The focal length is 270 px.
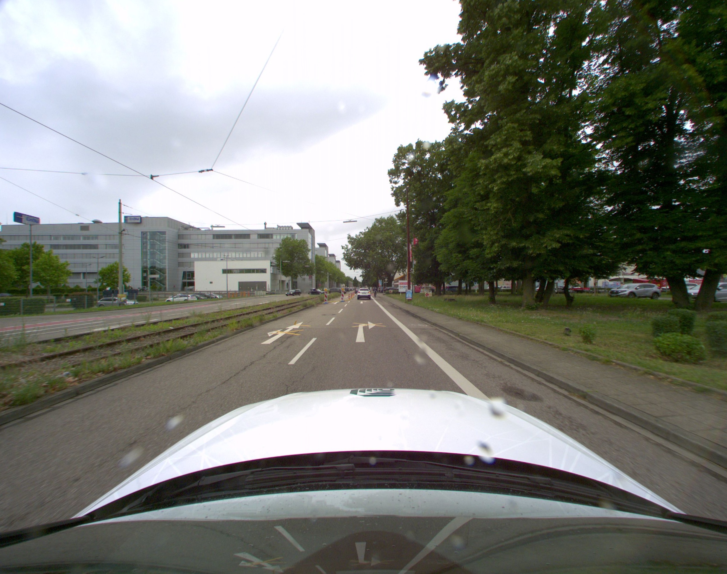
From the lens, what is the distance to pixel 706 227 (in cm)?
1278

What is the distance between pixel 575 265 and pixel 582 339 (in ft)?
37.2

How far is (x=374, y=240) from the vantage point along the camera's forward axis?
234ft

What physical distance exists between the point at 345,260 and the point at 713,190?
2705 inches

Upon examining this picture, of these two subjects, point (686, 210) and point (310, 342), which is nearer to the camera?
point (310, 342)

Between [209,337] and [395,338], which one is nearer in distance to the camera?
[395,338]

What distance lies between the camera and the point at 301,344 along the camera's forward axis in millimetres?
7603

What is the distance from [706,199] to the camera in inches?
487

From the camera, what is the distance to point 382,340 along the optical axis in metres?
8.14

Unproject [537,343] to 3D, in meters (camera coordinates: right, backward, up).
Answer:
(4.24, -6.83, -1.43)

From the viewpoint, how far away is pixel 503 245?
58.1 ft

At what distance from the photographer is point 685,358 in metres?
5.06

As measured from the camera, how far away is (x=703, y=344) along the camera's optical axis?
6.16m

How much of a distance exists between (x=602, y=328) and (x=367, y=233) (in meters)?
67.1

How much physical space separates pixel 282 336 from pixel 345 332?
2.12 meters

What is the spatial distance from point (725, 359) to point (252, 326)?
43.4 ft

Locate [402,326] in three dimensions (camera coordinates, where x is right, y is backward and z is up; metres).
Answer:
(1.43, -11.36, -1.68)

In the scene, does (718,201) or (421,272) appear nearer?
(718,201)

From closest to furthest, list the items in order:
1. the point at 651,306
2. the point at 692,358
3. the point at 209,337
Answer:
the point at 692,358, the point at 209,337, the point at 651,306

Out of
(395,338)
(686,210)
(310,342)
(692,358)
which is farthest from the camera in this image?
(686,210)

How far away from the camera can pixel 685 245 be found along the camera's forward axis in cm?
1228

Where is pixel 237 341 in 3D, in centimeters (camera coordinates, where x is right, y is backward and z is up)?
(-394, -820, -167)

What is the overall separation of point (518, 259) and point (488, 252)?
215 centimetres
